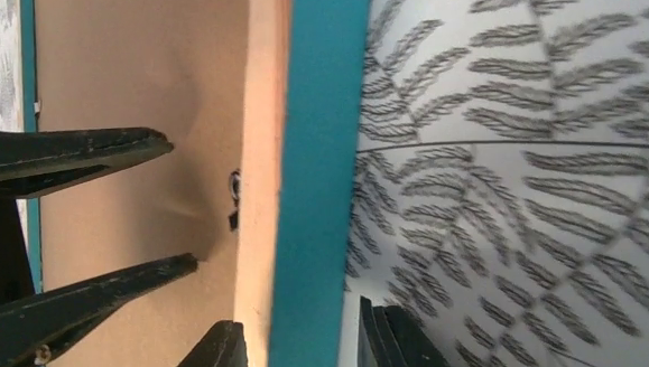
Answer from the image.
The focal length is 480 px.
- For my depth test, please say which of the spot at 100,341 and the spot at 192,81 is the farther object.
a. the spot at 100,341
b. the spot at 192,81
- a
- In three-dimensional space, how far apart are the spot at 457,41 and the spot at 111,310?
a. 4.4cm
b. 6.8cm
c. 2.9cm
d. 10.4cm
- d
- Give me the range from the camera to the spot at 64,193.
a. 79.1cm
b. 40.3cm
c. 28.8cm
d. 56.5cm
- c
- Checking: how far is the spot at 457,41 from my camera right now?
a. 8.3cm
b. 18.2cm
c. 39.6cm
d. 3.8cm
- a
